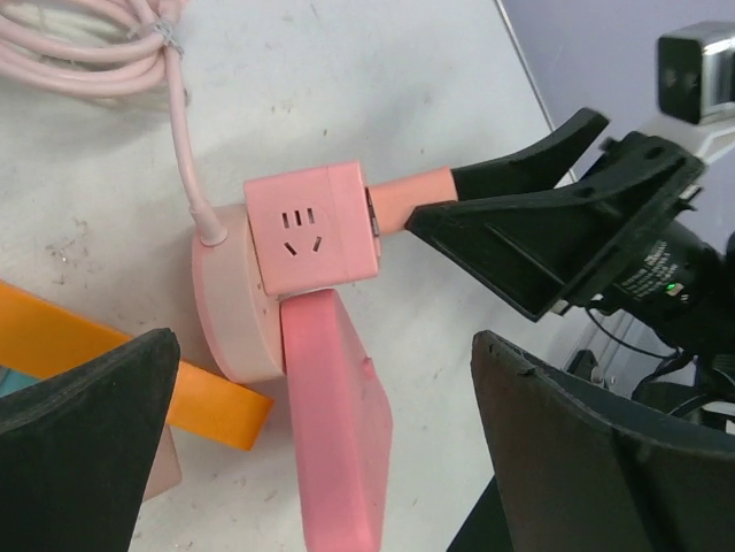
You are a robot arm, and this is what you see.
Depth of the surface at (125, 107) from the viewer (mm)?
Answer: About 291 mm.
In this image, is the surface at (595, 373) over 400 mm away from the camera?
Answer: Yep.
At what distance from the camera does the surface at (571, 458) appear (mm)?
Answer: About 85 mm.
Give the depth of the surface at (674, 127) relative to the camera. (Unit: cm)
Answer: About 25.6 cm.
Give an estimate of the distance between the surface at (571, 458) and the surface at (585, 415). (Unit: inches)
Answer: About 0.3 in.
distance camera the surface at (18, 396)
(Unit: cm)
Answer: About 9.0 cm.
